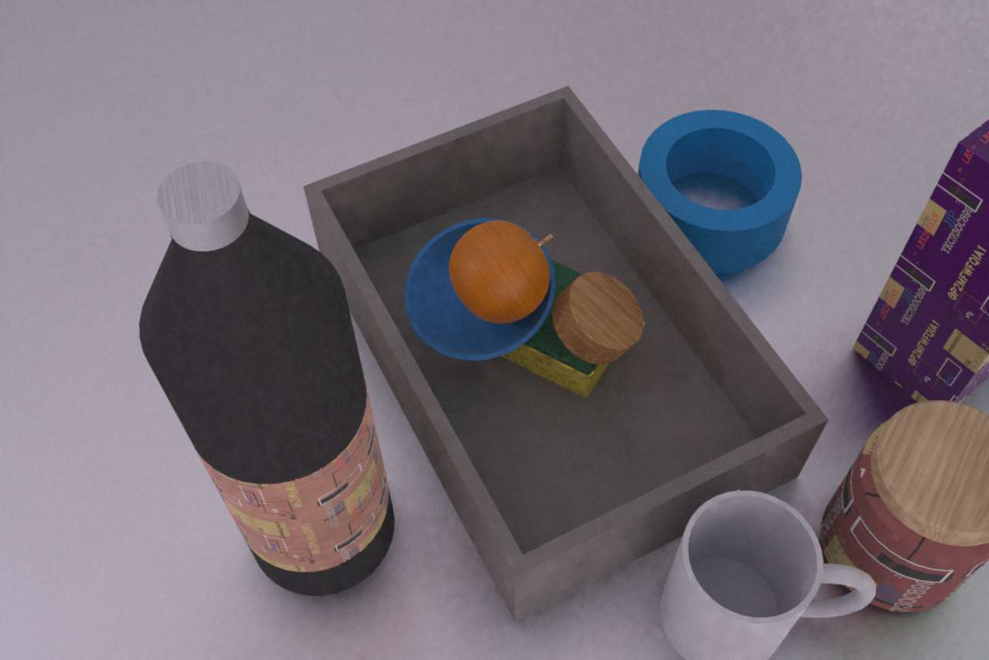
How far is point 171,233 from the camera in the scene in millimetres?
391

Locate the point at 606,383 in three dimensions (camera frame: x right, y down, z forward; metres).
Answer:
(0.073, 0.035, 0.695)

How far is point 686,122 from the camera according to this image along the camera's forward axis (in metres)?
0.76

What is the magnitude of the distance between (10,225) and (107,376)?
162 mm

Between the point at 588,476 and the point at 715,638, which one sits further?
the point at 588,476

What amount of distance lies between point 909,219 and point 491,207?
305 millimetres

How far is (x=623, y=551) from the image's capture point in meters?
0.61

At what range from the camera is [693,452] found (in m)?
0.67

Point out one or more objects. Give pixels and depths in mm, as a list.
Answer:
- mug (749,579): 621 mm
- bottle (268,384): 426 mm

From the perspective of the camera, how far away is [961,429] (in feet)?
1.81

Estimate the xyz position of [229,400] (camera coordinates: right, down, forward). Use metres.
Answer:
(-0.107, 0.029, 0.427)

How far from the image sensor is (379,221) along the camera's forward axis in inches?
29.42

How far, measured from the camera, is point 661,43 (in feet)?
2.87

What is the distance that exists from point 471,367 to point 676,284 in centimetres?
14.5

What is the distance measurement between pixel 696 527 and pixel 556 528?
0.10 meters

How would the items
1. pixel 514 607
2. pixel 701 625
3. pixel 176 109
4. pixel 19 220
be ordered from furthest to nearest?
pixel 176 109 > pixel 19 220 > pixel 514 607 > pixel 701 625

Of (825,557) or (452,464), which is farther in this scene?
(825,557)

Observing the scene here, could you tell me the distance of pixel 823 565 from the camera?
54.6 centimetres
